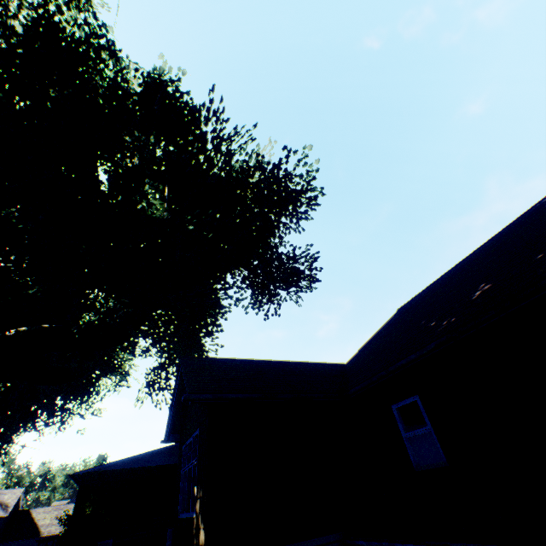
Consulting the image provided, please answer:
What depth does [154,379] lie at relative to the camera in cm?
2095

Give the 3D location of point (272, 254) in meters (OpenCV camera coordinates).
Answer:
(-0.03, -1.23, 18.33)

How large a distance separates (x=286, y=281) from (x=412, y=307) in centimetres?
682

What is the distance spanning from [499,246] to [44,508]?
82764mm

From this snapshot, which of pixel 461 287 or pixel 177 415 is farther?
pixel 177 415

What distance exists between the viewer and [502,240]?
9.59 metres

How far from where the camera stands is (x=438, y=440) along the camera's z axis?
21.9 feet

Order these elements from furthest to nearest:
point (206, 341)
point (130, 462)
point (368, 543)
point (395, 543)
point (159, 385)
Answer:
point (130, 462), point (206, 341), point (159, 385), point (368, 543), point (395, 543)

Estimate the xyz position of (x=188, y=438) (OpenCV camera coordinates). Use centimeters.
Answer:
(-306, 595, 984)

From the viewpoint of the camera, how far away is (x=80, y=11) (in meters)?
12.6

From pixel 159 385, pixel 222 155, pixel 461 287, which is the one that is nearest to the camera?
pixel 461 287

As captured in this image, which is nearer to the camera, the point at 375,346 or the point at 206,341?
the point at 375,346

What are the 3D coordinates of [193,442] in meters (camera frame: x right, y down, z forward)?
(-2.63, 5.57, 8.98)

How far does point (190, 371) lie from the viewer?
9422mm

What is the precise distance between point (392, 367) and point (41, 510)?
7880cm

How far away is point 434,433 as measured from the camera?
22.3 ft

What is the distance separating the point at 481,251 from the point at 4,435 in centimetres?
2468

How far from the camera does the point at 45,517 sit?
51531mm

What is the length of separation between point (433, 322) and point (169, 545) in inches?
1474

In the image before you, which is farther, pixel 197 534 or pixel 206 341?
pixel 206 341

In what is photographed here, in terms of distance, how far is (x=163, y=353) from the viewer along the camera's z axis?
2288cm

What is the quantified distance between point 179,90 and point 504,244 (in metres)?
19.2

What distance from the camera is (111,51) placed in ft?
44.3
